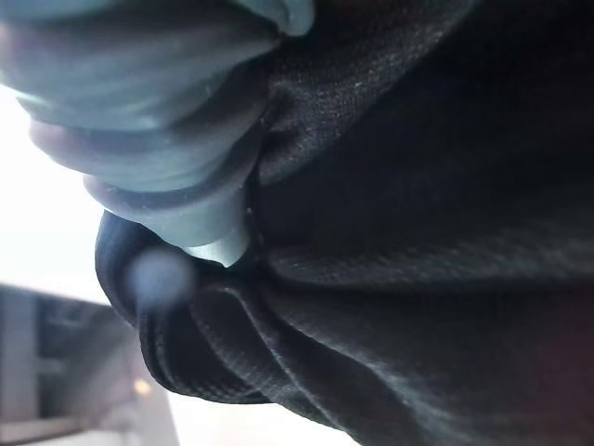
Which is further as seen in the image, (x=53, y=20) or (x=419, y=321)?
(x=419, y=321)

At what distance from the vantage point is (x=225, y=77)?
0.057m

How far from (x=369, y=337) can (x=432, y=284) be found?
1.9 cm

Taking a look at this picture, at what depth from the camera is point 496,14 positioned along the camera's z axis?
2.11 inches

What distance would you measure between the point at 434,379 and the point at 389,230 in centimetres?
3.3

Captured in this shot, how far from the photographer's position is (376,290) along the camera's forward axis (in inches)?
2.79

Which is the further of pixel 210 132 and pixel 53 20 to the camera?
pixel 210 132

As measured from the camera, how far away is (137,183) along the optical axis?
0.212ft

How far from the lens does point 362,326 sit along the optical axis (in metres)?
0.070

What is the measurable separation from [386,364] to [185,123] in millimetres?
68

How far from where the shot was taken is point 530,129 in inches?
2.08

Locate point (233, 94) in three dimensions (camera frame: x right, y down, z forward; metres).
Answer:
(-0.011, -0.029, 0.060)

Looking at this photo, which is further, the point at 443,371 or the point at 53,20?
the point at 443,371

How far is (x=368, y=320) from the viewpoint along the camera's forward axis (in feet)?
0.228

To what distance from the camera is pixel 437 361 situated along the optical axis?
0.063 metres

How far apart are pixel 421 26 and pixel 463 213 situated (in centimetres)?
3.7

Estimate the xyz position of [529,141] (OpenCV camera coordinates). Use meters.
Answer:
(0.044, -0.017, 0.053)

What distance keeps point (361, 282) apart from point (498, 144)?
0.039 m

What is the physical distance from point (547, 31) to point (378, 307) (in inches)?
2.42

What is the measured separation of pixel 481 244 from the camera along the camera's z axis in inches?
2.22

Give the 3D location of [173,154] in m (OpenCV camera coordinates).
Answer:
(-0.023, -0.017, 0.061)
